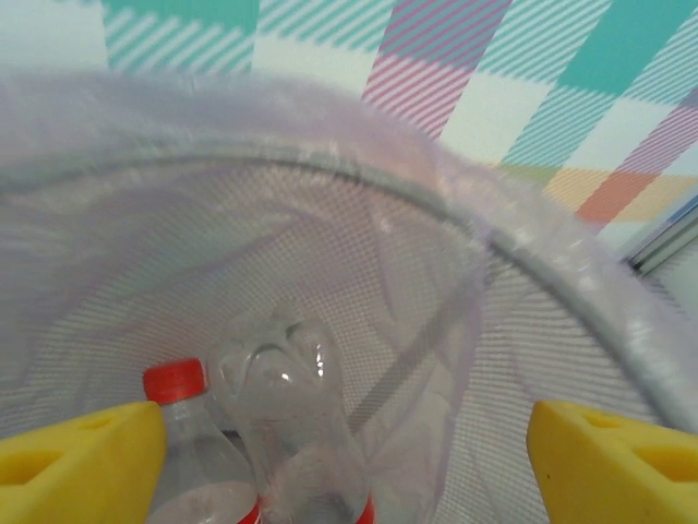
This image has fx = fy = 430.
1. Estimate the distance between the camera and the spot at pixel (x=558, y=30). (Unit: m)
Roughly 0.330 metres.
2. What's the spatial distance between the bin at (x=524, y=263) and the spot at pixel (x=419, y=124), in m?
Estimated: 0.241 metres.
3. From the camera, how far is the bin at (x=524, y=263), in m?
It's roughly 0.160 metres from the lens.
4. Give the depth of the spot at pixel (x=501, y=141) relative to the camera. (Unit: m)
Looks like 0.413 metres.
5. Tell me the distance from the viewpoint to the spot at pixel (x=573, y=32). (Unit: m)
Somewhere near 0.335 metres.
6. I'd like to know how much farther the spot at pixel (x=406, y=258) is than the spot at pixel (x=238, y=157) from where the camera is. (Unit: m)
Around 0.032 metres, I think.
